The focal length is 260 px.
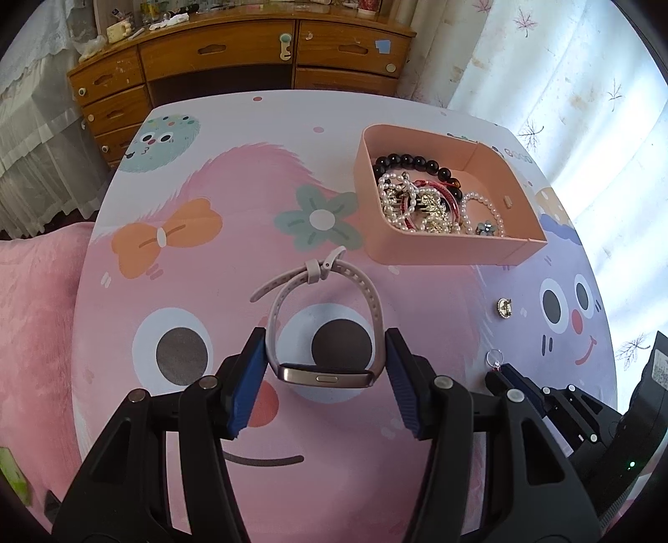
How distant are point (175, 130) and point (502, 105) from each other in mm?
614

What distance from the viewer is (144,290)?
0.543ft

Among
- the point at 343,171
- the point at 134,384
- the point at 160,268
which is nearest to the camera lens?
the point at 134,384

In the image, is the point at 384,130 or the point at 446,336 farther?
the point at 384,130

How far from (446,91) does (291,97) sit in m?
0.413

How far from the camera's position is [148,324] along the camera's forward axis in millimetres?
155

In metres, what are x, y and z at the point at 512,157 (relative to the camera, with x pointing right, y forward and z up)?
(0.322, 0.333, 0.182)

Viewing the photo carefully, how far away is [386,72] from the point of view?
641 millimetres

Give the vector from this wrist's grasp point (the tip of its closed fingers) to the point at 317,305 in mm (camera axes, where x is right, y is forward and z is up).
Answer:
(-7, 50, 4)

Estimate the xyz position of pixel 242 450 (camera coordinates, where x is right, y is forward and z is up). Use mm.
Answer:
(-55, 128, -123)

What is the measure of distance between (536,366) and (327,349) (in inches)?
8.27

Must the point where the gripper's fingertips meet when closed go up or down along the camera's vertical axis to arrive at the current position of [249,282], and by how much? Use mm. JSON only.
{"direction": "up", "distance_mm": 20}

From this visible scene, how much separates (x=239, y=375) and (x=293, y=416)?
86 mm

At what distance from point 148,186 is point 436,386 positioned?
287 millimetres

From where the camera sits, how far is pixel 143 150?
0.233 metres

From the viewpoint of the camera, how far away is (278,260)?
192 mm

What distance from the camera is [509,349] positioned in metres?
0.179

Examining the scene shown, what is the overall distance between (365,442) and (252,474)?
7.9 centimetres

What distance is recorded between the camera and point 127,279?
0.166m

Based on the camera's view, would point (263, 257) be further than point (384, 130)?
No

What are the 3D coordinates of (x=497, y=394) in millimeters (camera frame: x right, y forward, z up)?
(129, 144, -100)

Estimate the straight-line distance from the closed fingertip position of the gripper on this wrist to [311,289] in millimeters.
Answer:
58

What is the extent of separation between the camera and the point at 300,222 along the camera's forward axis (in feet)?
0.690

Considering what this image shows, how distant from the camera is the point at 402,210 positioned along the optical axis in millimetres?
210

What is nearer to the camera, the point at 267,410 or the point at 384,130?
the point at 267,410

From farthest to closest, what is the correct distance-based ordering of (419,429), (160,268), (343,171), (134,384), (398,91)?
1. (398,91)
2. (343,171)
3. (160,268)
4. (134,384)
5. (419,429)

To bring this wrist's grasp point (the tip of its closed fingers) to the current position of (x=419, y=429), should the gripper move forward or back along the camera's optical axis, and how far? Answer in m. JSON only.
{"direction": "back", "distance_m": 0.066}
